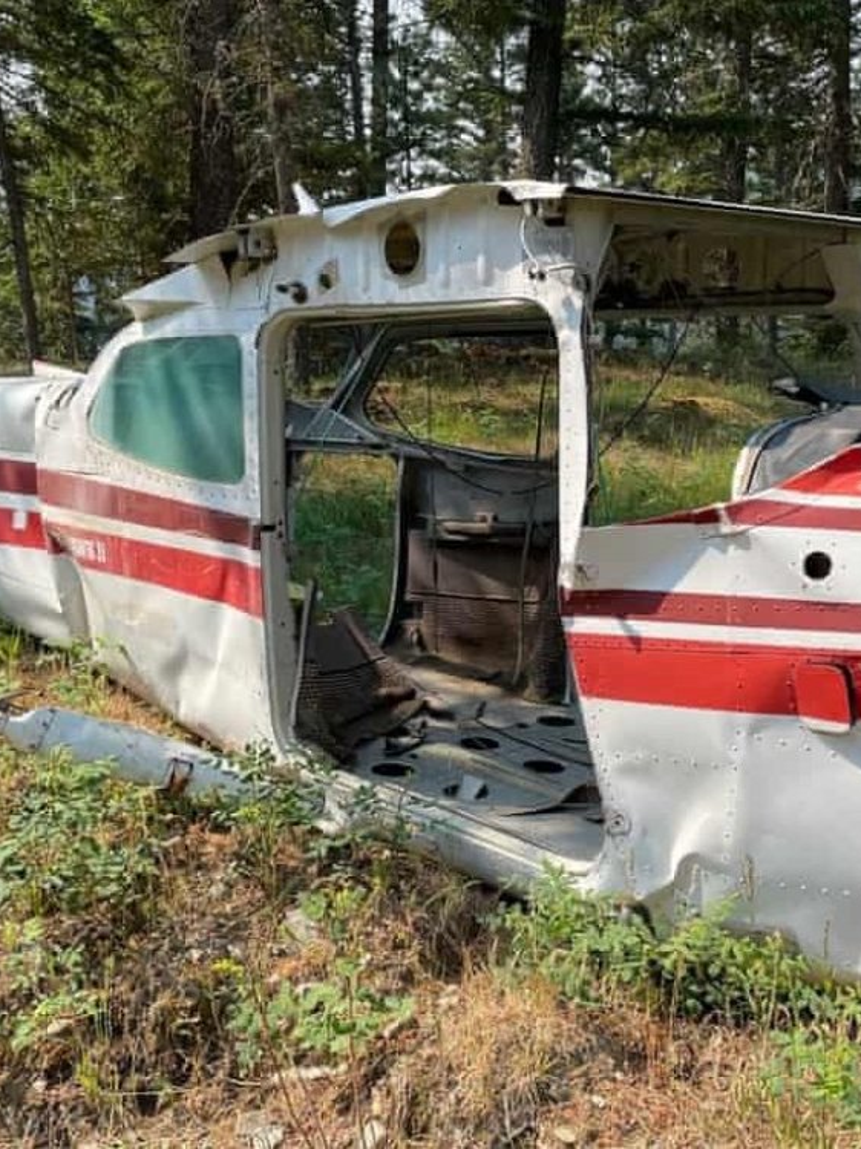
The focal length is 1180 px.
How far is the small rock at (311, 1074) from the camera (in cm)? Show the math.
Edge pixels: (268, 1079), (345, 1069)
Physical size: about 20.0 cm
Apparent size = sqrt((345 - 268)^2 + (1079 - 1069)^2) = 78 px
Depth = focal length * physical size / apparent size = 1180 * 20.0 / 78 = 302.6 cm
